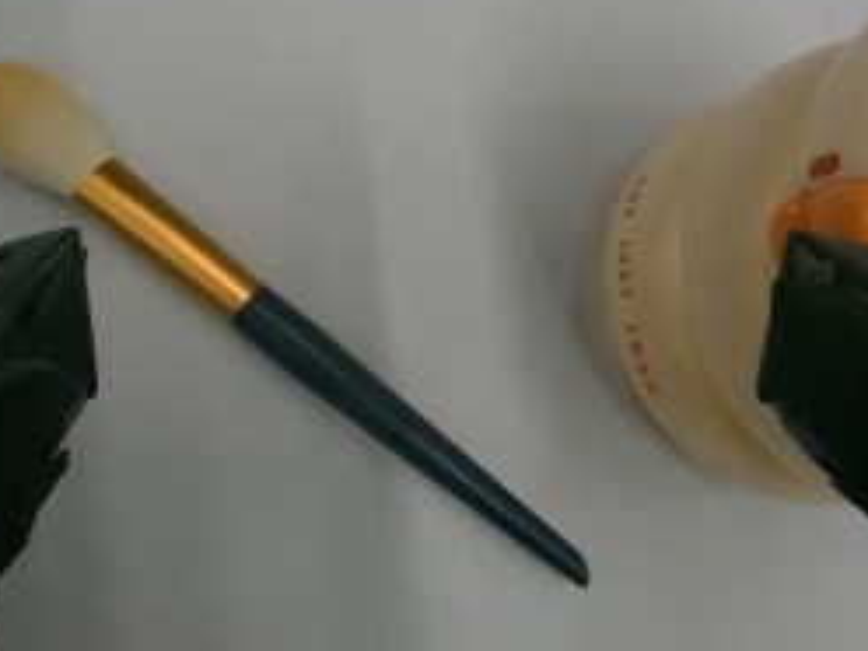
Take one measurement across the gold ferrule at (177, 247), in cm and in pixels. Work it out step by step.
Actual size ≈ 4.4 cm
Endpoints: (93, 175), (242, 302)
Size in pixels = √((242 - 93)² + (302 - 175)²) = 196 px
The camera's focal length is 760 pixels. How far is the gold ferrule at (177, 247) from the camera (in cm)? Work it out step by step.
Depth = focal length × actual size / size in pixels = 760 × 4.4 / 196 = 17.1 cm
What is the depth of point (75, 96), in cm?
17.8
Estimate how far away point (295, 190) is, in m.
0.192
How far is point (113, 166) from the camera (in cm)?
17.5
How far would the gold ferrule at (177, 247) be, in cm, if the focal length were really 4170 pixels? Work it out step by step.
Depth = focal length × actual size / size in pixels = 4170 × 4.4 / 196 = 93.6 cm
